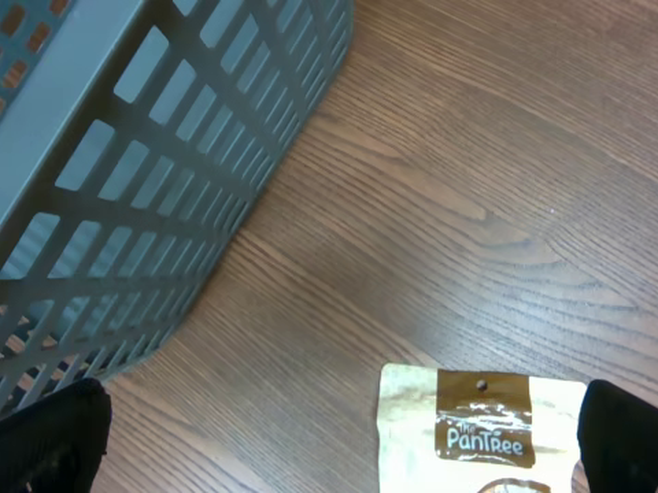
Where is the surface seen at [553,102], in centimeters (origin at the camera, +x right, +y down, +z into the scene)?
(18.5, -11.9, 36.1)

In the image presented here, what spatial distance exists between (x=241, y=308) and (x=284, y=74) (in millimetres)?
200

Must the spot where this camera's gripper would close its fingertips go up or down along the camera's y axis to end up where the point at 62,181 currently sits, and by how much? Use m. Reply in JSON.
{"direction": "up", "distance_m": 0.057}

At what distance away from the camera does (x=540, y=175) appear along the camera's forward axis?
0.357m

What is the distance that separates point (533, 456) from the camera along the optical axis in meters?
0.320

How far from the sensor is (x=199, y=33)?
171 mm

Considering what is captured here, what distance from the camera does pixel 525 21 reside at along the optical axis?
37.1cm

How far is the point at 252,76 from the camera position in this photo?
0.232 metres

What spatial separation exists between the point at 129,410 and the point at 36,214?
29.9 cm

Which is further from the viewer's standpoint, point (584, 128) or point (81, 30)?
point (584, 128)

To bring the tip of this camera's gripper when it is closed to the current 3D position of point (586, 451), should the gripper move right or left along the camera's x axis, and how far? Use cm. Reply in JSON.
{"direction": "right", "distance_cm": 5.0}

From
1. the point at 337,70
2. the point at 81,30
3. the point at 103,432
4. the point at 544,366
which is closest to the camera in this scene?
the point at 103,432

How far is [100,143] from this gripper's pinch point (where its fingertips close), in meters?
0.125

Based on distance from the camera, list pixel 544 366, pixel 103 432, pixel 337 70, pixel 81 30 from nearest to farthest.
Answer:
pixel 103 432, pixel 81 30, pixel 544 366, pixel 337 70

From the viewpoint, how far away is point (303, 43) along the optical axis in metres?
0.266

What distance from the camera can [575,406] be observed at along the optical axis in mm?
81

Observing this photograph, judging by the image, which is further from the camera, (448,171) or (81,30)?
(448,171)

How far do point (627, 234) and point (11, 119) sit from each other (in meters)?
0.392

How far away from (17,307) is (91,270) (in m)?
0.037

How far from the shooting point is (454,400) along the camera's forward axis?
34.2 cm

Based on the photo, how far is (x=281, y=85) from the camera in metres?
0.272

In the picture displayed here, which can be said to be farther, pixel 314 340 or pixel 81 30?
pixel 314 340

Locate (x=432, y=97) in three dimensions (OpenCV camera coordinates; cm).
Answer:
(8.8, -12.6, 37.6)

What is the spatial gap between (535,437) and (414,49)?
1.070ft

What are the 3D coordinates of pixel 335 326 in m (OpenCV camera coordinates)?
(0.005, 0.066, 0.369)

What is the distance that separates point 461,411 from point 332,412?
0.102 meters

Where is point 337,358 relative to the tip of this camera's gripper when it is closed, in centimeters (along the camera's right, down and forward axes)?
(0.6, 5.8, 27.2)
